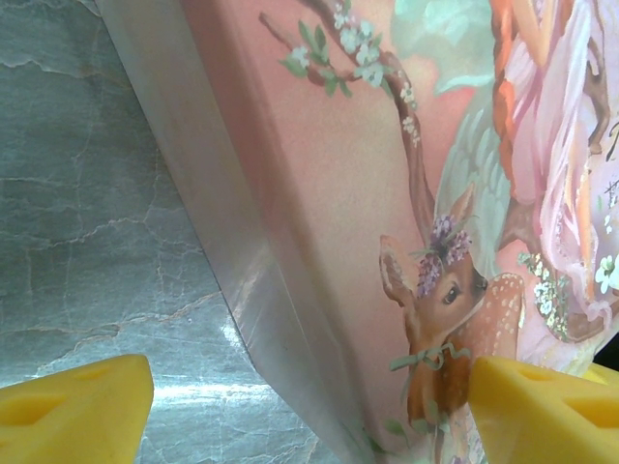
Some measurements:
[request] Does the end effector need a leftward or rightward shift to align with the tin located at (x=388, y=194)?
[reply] Right
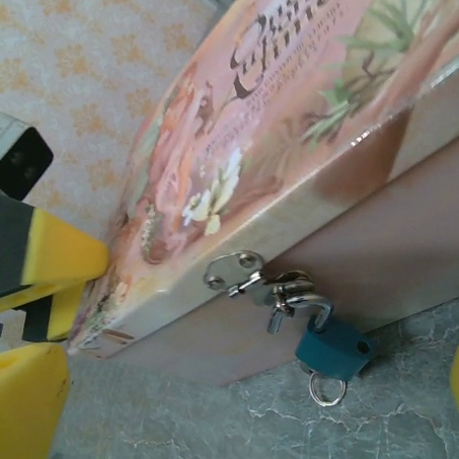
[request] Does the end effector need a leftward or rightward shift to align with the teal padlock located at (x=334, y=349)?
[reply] Right
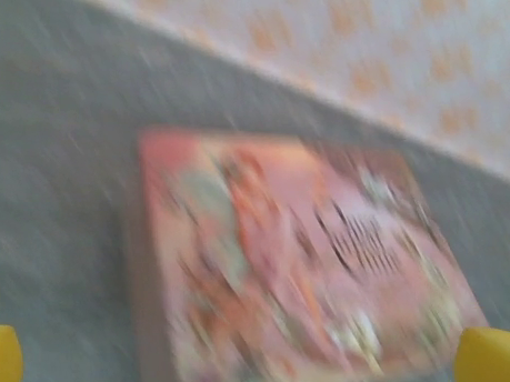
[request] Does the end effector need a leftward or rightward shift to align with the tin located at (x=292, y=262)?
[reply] Right
